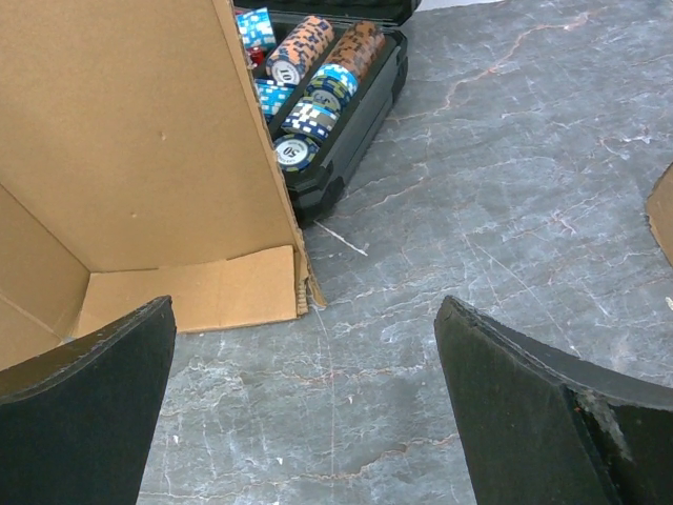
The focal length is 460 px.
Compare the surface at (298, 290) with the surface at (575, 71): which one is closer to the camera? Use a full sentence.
Of the surface at (298, 290) and the surface at (575, 71), the lower depth value goes to the surface at (298, 290).
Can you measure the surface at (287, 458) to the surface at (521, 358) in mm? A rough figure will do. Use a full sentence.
The estimated distance from the surface at (521, 358) to the surface at (287, 458) is 222 millimeters.
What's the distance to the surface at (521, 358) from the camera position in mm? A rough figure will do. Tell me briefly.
The surface at (521, 358) is at a depth of 94 millimeters.
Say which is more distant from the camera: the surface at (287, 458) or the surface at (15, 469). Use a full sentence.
Of the surface at (287, 458) and the surface at (15, 469), the one with the larger depth is the surface at (287, 458).
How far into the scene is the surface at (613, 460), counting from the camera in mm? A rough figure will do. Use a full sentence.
The surface at (613, 460) has a depth from the camera of 65 millimeters.
